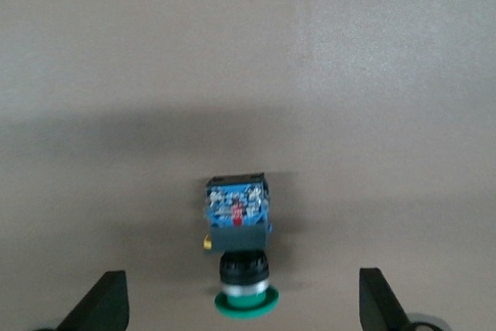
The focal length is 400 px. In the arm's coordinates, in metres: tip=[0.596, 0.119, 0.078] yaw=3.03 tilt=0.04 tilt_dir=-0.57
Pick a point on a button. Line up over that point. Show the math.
Button: pixel (239, 238)
Where the gripper would land: (252, 232)
Offset right in the picture ≈ -0.007 m
Offset up in the picture ≈ -0.004 m
Picture right, in the arm's axes = (cos(yaw), sin(yaw)) = (cos(3.03), sin(3.03)) = (-0.994, 0.111)
Picture up, in the arm's axes = (-sin(yaw), cos(yaw)) = (-0.111, -0.994)
Move = offset right · picture right + offset up · picture up = -0.007 · (-0.994, 0.111) + (-0.004) · (-0.111, -0.994) = (0.007, 0.003) m
Goal = tip + move = (0.596, 0.119) + (0.007, 0.003) = (0.603, 0.122) m
Length of the move = √(0.007² + 0.003²) = 0.008 m
Lined up to begin with (within 0.02 m)? 0.008 < 0.02, so yes
